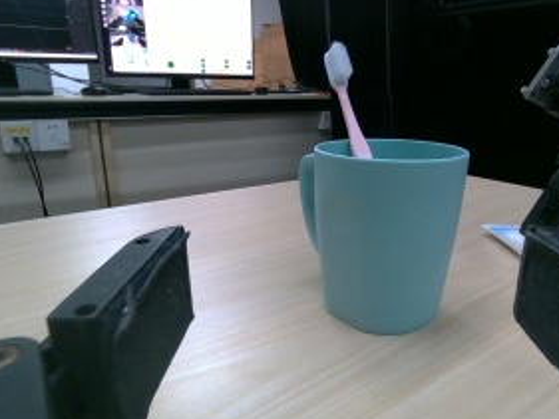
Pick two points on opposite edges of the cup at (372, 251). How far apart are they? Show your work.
True size ≈ 12.3 cm
Edges: (363, 329), (386, 140)
Size in the image = √((386 - 363)² + (329 - 140)²) = 190 px
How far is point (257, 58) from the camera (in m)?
2.249
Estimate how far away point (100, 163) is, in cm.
136.0
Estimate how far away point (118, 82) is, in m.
1.672
